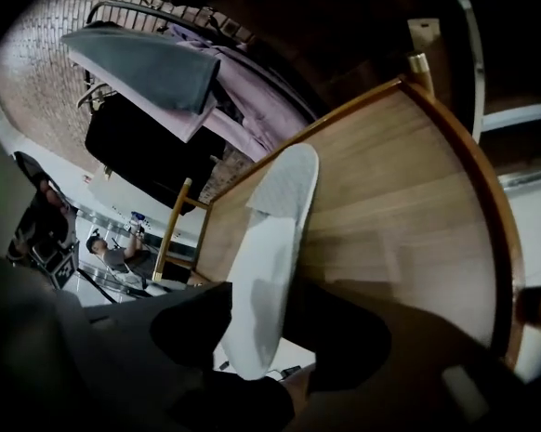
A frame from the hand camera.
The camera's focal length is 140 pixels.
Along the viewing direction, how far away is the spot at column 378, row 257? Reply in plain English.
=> Its depth is about 98 millimetres.
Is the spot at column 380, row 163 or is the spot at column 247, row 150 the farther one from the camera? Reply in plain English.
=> My answer is the spot at column 247, row 150.
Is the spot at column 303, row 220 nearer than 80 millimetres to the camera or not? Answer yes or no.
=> no
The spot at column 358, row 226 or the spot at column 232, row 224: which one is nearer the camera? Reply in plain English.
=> It looks like the spot at column 358, row 226 is nearer.
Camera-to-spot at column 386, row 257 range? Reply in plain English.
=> Looks like 93 millimetres.
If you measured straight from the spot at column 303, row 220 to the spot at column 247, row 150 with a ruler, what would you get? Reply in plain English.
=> Approximately 394 millimetres.
